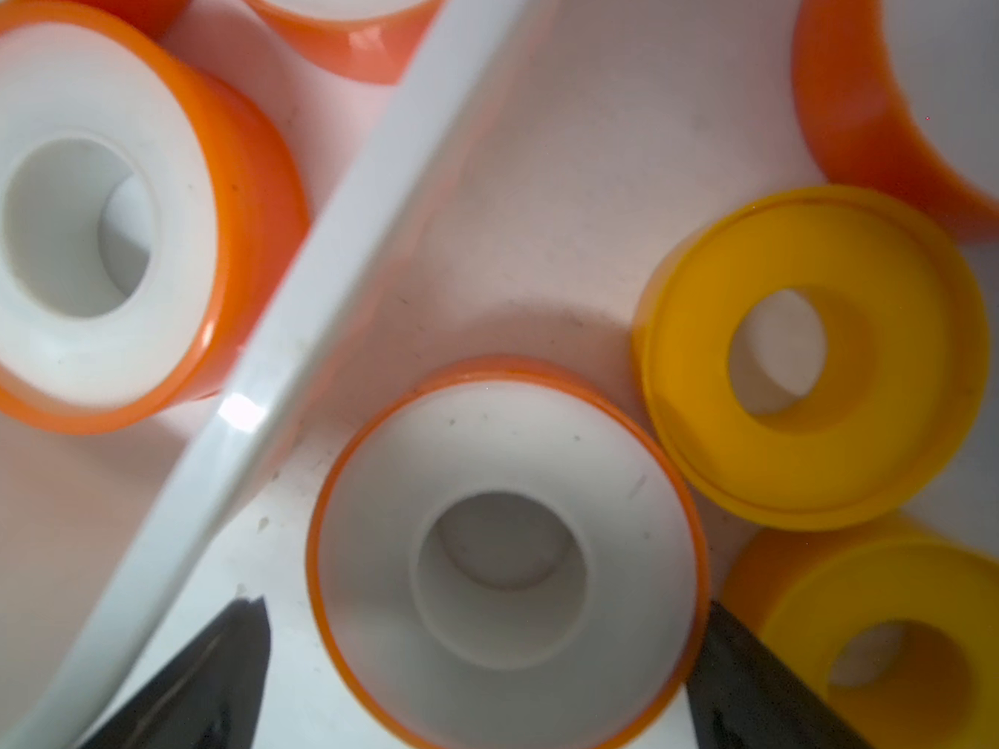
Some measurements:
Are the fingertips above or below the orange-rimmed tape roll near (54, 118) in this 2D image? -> below
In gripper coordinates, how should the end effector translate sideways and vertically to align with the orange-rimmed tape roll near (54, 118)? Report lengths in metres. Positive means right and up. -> [-0.076, 0.081]
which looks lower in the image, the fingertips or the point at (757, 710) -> the point at (757, 710)
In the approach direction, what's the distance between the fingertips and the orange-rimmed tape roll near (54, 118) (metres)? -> 0.036
